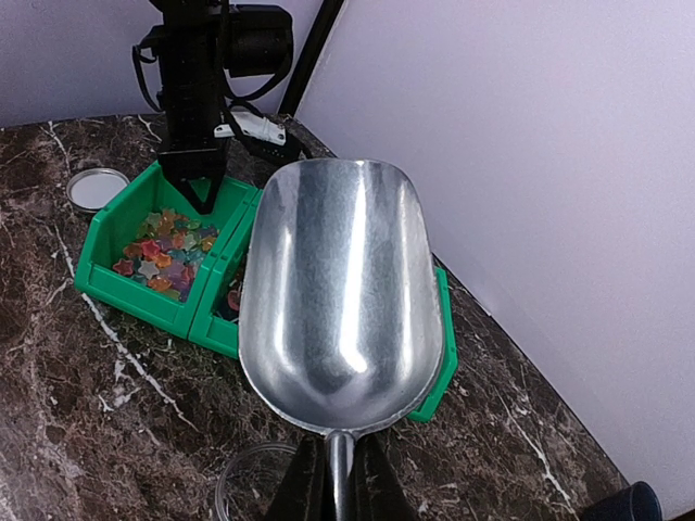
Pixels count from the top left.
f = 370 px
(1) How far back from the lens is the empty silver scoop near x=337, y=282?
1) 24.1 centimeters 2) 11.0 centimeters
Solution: 2
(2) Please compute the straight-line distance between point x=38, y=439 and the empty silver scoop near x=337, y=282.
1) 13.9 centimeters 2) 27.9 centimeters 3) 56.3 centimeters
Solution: 2
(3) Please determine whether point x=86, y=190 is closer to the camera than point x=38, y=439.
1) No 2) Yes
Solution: 1
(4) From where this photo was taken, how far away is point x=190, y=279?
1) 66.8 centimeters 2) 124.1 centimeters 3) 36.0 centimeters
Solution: 3
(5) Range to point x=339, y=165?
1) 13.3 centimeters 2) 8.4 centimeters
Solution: 1
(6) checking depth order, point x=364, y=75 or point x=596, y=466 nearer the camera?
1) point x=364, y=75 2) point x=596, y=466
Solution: 2
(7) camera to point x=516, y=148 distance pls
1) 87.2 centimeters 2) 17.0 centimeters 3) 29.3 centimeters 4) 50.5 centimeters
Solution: 4
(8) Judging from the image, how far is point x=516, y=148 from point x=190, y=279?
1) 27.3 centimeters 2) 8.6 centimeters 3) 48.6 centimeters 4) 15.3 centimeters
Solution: 3
